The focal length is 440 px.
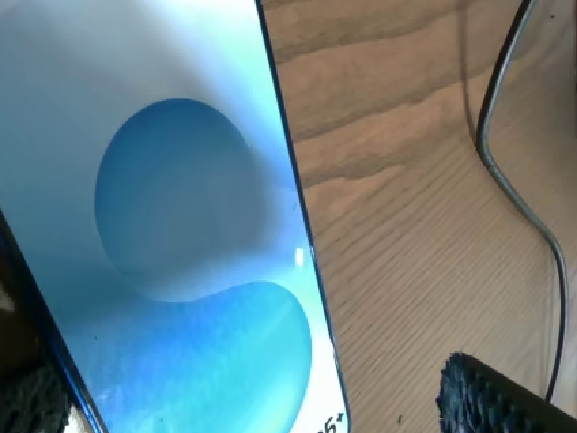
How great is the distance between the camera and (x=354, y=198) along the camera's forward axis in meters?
0.158

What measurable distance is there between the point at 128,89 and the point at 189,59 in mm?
16

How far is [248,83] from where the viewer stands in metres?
0.107

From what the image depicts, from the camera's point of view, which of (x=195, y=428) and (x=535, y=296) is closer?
(x=195, y=428)

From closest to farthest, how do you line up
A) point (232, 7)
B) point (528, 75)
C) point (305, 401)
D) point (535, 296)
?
1. point (232, 7)
2. point (305, 401)
3. point (528, 75)
4. point (535, 296)

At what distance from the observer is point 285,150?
0.119 metres

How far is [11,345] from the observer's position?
86 millimetres

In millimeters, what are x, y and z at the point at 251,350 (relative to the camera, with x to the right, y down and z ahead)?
(-10, 36, 119)

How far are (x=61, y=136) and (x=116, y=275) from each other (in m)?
0.030

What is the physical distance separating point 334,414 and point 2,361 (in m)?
0.104

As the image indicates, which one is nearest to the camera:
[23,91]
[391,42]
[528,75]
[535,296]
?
[23,91]

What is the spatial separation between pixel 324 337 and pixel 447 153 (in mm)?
104

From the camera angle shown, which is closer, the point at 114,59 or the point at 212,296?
the point at 114,59

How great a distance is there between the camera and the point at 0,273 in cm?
8.3

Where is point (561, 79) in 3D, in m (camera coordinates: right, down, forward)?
(0.167, -0.084, 0.283)

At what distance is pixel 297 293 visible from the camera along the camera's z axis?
5.08 inches

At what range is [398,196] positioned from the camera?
0.176m

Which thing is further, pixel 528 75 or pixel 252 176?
pixel 528 75

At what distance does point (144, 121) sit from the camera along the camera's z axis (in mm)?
90

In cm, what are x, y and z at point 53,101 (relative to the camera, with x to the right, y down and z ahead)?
(-4.3, -2.1, 7.7)

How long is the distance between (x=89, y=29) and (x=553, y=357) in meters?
0.375

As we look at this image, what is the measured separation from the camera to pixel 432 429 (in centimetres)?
22.1

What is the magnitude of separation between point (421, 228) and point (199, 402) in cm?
12.0
